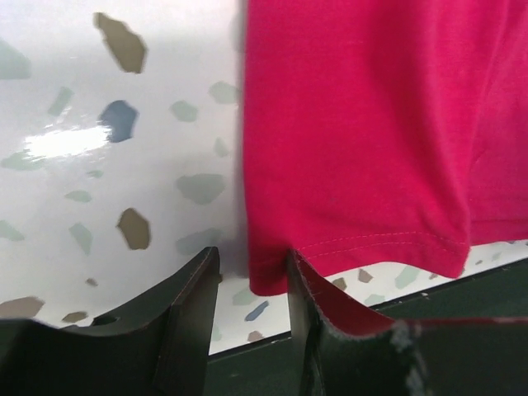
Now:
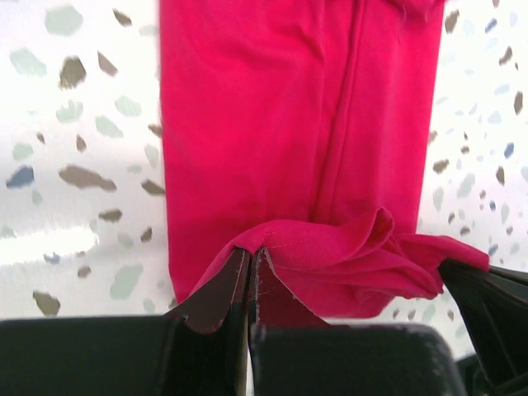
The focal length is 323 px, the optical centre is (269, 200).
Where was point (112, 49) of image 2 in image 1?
out of view
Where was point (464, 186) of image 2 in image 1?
out of view
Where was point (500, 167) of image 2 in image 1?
out of view
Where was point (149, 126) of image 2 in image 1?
out of view
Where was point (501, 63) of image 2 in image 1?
out of view
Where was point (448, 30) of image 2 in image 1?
out of view
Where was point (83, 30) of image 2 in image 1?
out of view
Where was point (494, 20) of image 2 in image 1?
out of view
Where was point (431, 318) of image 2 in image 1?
out of view
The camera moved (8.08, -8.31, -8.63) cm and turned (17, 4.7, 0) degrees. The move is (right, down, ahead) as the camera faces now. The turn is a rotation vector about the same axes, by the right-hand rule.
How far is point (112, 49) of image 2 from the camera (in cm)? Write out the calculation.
Match in image 1: out of view, so can't triangulate
Depth ≈ 18.5 cm
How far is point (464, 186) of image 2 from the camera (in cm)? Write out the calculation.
Match in image 1: out of view, so can't triangulate
Depth ≈ 30.3 cm
